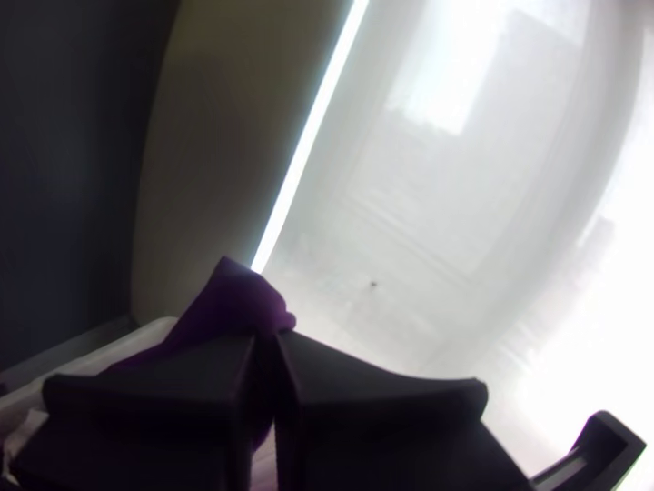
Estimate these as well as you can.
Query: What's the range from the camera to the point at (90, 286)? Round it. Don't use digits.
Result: Ninety-six centimetres.
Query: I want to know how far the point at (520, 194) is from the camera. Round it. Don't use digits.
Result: Forty-eight centimetres.
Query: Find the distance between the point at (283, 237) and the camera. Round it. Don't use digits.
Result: Seventy-one centimetres.
